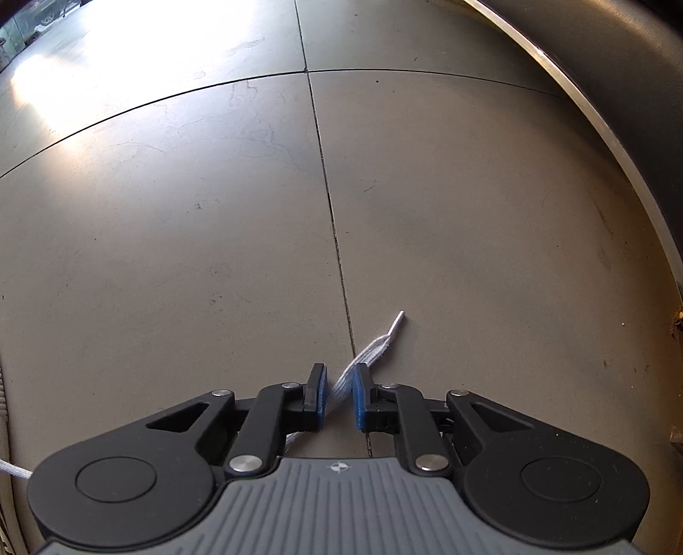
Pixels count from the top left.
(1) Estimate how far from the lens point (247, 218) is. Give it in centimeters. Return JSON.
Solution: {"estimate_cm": 26.5}
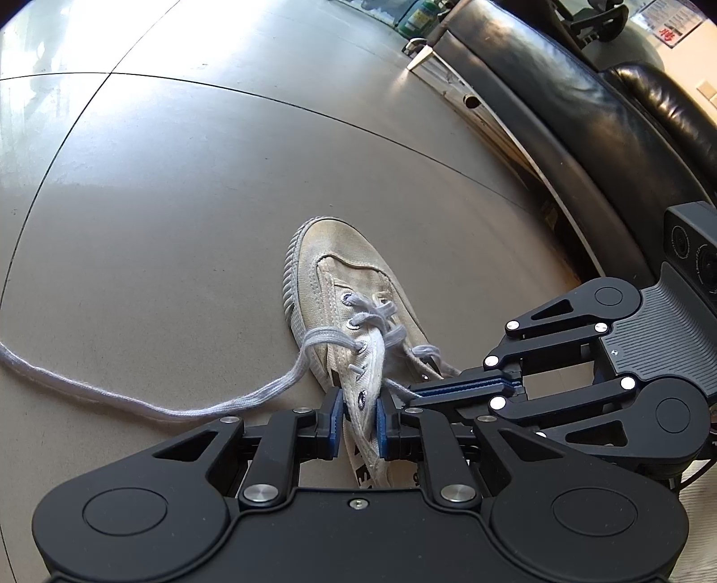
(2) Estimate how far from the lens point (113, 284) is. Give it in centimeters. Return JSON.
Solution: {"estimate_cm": 16.4}
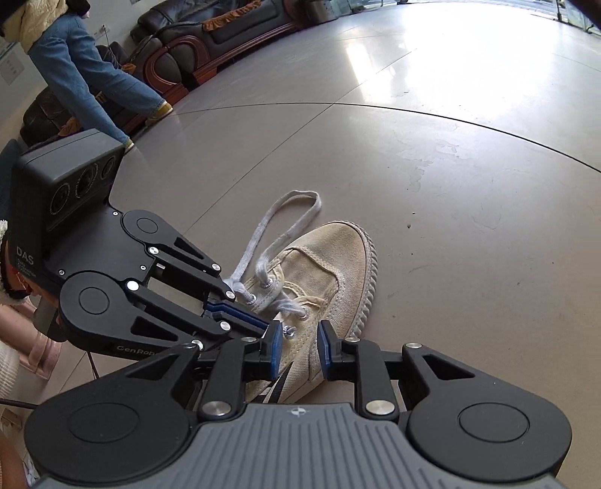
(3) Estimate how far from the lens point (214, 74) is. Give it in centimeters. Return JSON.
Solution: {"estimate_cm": 150.2}
